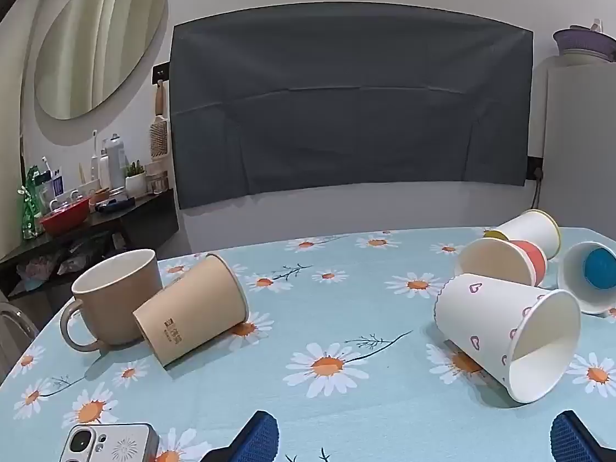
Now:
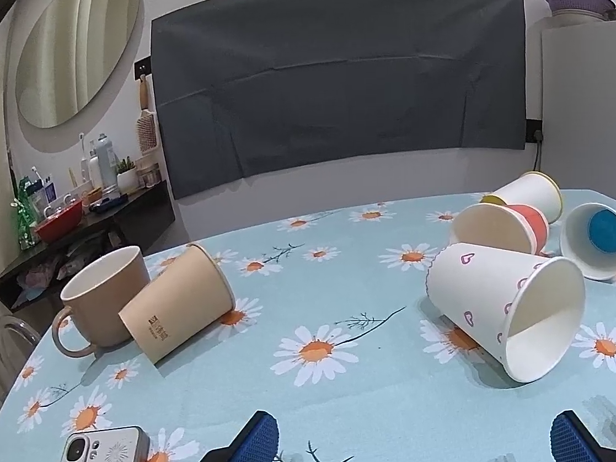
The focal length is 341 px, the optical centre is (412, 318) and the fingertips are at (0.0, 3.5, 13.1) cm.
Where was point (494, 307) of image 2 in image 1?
[500, 332]
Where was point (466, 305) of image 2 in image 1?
[473, 330]
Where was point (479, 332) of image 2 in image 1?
[483, 355]
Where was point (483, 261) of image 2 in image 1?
[490, 291]
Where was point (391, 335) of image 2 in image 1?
[399, 356]
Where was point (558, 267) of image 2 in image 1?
[558, 299]
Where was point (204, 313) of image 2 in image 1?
[218, 322]
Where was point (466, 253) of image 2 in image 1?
[474, 283]
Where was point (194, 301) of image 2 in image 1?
[209, 309]
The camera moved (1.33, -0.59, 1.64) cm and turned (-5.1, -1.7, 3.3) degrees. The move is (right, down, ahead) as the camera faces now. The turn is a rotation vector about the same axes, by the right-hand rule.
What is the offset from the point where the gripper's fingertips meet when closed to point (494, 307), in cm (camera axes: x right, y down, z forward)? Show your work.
Same point in image 1: (500, 332)
Lens distortion: small
Without the rotation = (500, 332) rotated by (5.1, 1.7, -3.3) degrees = (511, 296)
Shift in x = 511 - 494 = 17 px
Pixels from centre = 511 - 412 = 99 px
Depth = (focal length * move right - pixels from centre * move ahead) / shift = (341 * 1.33 - 99 * 1.64) / 17 = (453.53 - 162.36) / 17 = 291.17 / 17 = 17.1 cm
Right of the camera = (x - centre x) * depth / focal length = (494 - 412) * 17.1 / 341 = 4.1 cm
Down from the camera = (y - centre y) * depth / focal length = (307 - 318) * 17.1 / 341 = -0.6 cm
From the fingertips = (right, down, depth) - fingertips = (4.1, -0.6, 17.1) - (0.0, 3.5, 13.1) = (4.1, -4.1, 4.0) cm
Between the fingers? no
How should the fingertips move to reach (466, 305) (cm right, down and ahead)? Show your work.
Same point in image 1: (473, 330)
Lens distortion: small
Without the rotation = (473, 330) rotated by (5.1, 1.7, -3.3) degrees = (483, 296)
Shift in x = 483 - 466 = 17 px
Pixels from centre = 483 - 412 = 71 px
Depth = (focal length * move right - pixels from centre * move ahead) / shift = (341 * 1.33 - 71 * 1.64) / 17 = (453.53 - 116.44) / 17 = 337.09 / 17 = 19.8 cm
Right of the camera = (x - centre x) * depth / focal length = (466 - 412) * 19.8 / 341 = 3.1 cm
Down from the camera = (y - centre y) * depth / focal length = (305 - 318) * 19.8 / 341 = -0.8 cm
From the fingertips = (right, down, depth) - fingertips = (3.1, -0.8, 19.8) - (0.0, 3.5, 13.1) = (3.1, -4.3, 6.7) cm
Between the fingers? no
